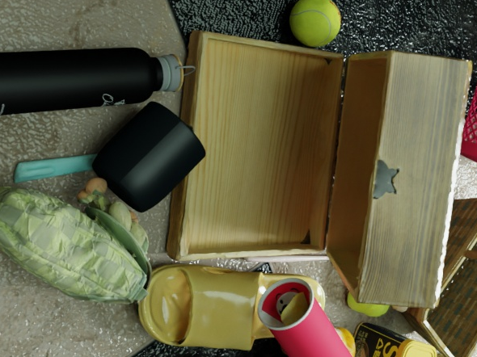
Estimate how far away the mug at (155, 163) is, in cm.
81.7
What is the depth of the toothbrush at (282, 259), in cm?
101.3
